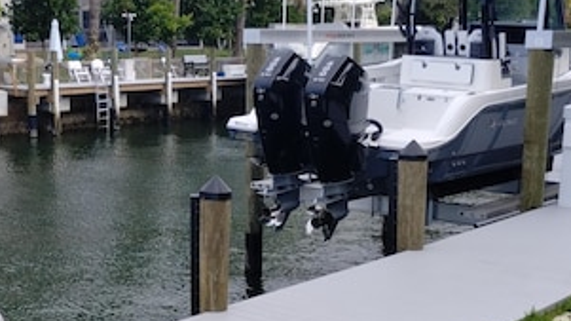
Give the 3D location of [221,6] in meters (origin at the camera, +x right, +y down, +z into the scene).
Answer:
(-2.76, -6.49, 44.69)

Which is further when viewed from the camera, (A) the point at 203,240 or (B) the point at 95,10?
(B) the point at 95,10

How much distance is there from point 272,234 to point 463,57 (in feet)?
11.9

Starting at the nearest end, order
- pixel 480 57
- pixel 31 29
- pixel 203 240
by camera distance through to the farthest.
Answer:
pixel 203 240
pixel 480 57
pixel 31 29

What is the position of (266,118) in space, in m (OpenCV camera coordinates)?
(-0.21, -0.45, 11.29)

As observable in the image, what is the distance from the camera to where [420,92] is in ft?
45.1

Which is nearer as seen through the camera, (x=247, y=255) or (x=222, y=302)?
(x=222, y=302)

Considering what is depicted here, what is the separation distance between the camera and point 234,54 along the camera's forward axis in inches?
1783

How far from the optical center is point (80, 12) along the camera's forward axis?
4750 cm

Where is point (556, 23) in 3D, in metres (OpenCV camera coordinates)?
(3.93, -1.98, 15.94)

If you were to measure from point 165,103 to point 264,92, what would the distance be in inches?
912

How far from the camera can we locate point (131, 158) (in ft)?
83.3

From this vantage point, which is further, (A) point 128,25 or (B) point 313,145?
(A) point 128,25

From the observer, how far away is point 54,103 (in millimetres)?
29583

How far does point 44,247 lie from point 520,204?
6485 mm

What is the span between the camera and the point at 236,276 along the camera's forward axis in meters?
12.8

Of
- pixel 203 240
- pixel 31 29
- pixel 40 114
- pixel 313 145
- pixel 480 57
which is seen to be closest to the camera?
pixel 203 240

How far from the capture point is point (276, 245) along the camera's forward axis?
564 inches

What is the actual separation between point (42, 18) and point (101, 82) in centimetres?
674

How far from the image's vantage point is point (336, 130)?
1119 cm

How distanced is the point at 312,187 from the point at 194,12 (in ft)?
111

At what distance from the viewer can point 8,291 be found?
39.8ft

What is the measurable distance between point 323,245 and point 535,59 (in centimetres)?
367
